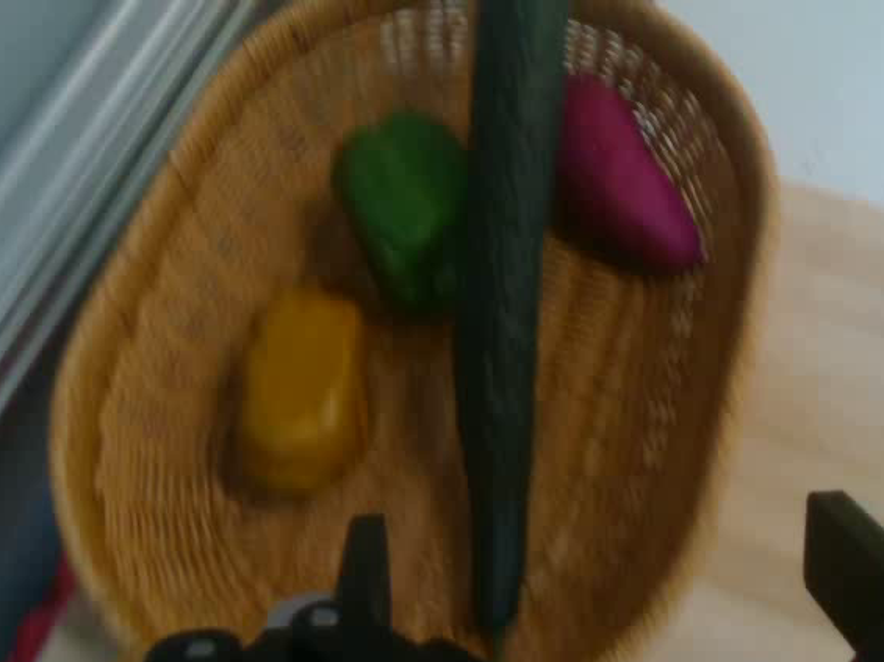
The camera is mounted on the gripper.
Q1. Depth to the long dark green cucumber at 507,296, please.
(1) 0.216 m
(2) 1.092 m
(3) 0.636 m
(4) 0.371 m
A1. (4) 0.371 m

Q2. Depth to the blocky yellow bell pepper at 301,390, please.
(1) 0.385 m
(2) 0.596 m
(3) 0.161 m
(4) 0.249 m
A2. (1) 0.385 m

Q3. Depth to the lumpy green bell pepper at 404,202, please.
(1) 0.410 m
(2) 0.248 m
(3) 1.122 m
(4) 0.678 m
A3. (1) 0.410 m

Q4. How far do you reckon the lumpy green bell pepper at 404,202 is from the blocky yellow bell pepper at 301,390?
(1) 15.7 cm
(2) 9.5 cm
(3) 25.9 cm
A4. (2) 9.5 cm

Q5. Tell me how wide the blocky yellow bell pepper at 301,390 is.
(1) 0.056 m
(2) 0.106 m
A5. (1) 0.056 m

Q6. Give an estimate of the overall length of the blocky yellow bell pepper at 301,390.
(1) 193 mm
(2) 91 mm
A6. (2) 91 mm

